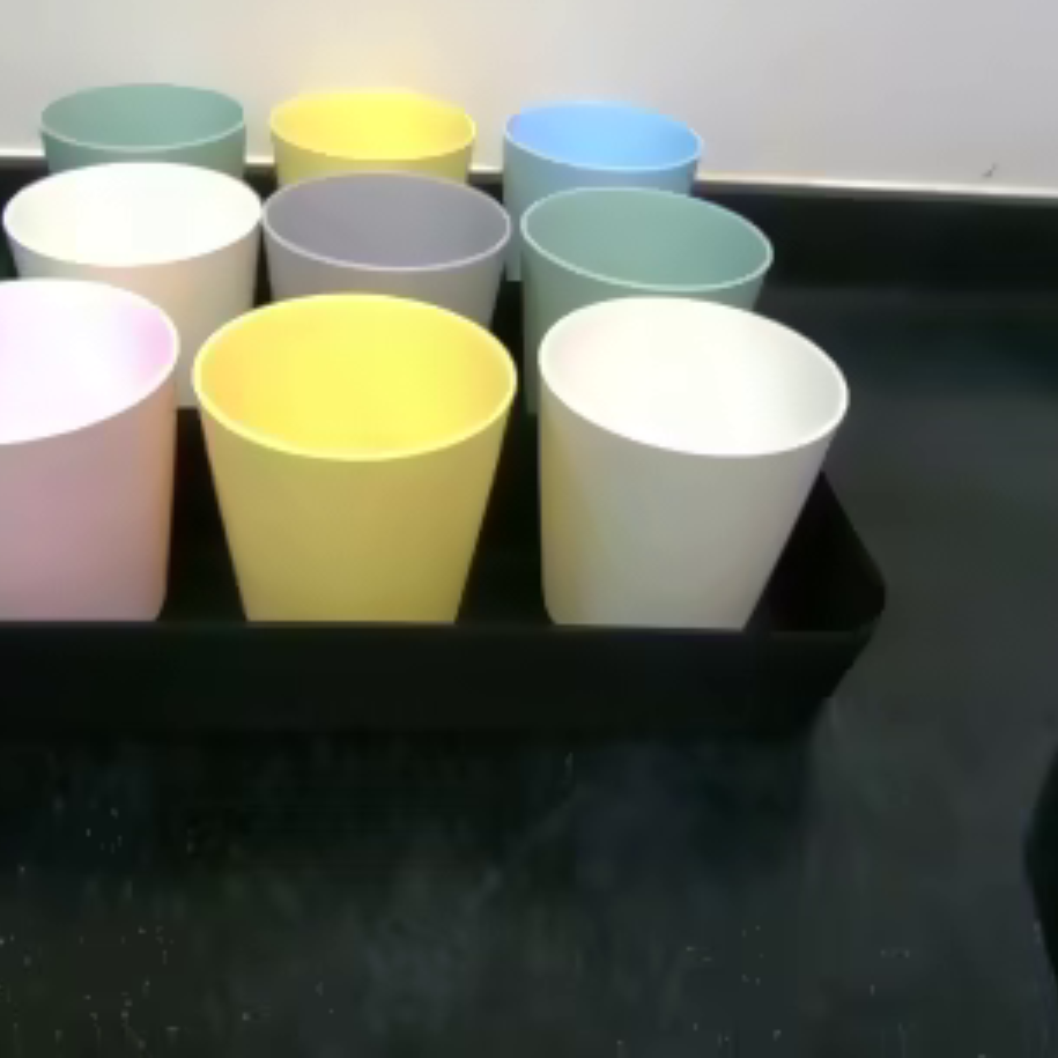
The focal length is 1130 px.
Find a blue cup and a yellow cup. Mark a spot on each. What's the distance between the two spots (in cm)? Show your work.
Blue cup: at (577, 126), depth ≈ 44.5 cm
Yellow cup: at (352, 383), depth ≈ 29.6 cm
Gap across the image ≈ 13.3 cm
Depth gap = 44.5 - 29.6 = 14.9 cm
Total distance = sqrt(gap across the image^2 + depth gap^2) = sqrt(13.3^2 + 14.9^2) = 20.0 cm
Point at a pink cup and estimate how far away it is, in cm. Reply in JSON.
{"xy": [5, 383], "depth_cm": 29.1}
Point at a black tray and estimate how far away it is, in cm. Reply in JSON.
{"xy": [199, 671], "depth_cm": 26.6}
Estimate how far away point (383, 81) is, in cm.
47.5
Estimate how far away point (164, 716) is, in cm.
27.6
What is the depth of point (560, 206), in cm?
37.8
